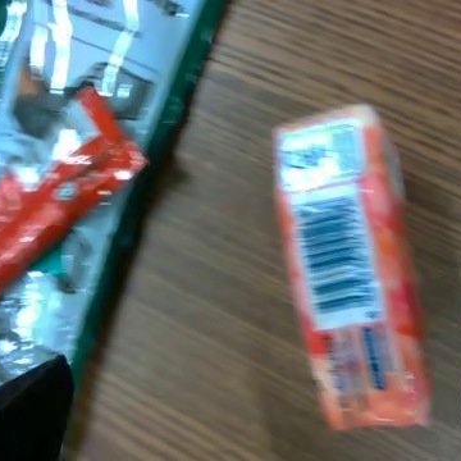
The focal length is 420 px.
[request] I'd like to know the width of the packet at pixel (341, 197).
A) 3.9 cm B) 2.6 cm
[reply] B)
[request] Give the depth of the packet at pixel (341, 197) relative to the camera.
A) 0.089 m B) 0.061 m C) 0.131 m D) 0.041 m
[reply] A)
